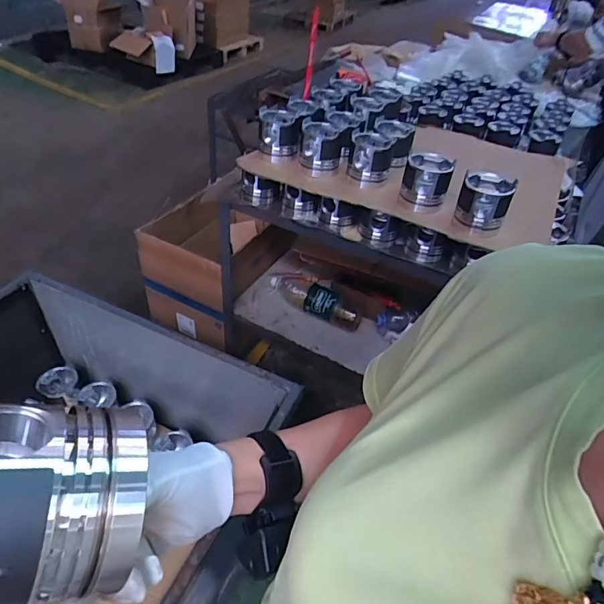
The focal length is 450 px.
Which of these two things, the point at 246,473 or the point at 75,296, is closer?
the point at 246,473

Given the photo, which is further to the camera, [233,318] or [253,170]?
[233,318]

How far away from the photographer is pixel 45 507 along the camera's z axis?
0.225 meters

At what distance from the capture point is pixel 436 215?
38.97 inches

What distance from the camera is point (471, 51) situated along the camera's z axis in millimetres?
1995

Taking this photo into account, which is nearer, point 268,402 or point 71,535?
point 71,535

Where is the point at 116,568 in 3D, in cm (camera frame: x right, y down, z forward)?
(-9.6, 13.8, 23.5)

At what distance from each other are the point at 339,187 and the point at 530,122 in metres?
0.908

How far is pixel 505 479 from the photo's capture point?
193 mm

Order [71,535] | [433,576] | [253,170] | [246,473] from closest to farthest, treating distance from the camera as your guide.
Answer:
[433,576], [71,535], [246,473], [253,170]

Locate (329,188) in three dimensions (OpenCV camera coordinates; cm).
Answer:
(6.1, -25.6, 102.4)

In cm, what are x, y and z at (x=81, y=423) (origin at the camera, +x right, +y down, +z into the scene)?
(-12.5, 6.9, 25.6)

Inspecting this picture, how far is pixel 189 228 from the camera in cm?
156.8

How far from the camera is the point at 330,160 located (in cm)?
104.0

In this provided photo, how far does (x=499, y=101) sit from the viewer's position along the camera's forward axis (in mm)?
1642

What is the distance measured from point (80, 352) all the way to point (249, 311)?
1.662 ft

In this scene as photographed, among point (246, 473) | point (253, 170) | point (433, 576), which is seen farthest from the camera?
point (253, 170)

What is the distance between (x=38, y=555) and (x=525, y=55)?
8.101 ft

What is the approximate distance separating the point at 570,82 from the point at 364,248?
5.206ft

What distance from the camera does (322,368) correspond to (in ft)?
5.692

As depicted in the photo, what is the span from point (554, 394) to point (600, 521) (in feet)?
0.169

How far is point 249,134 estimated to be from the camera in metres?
1.929

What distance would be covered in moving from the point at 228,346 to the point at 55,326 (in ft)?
1.754
